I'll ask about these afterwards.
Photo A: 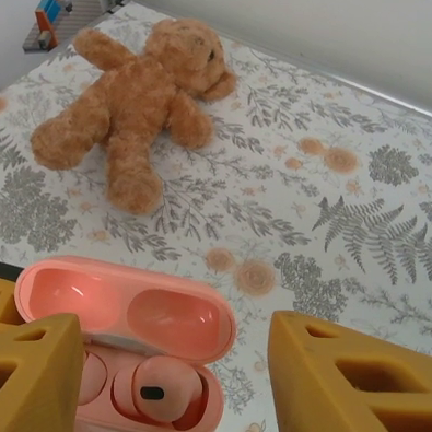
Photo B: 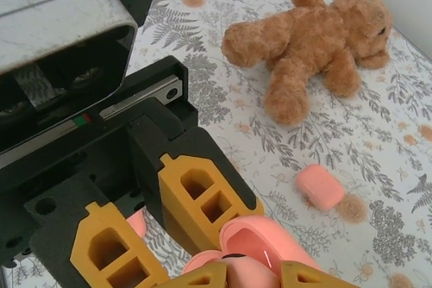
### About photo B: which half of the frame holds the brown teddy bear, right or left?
right

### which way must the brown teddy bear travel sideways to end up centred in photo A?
right

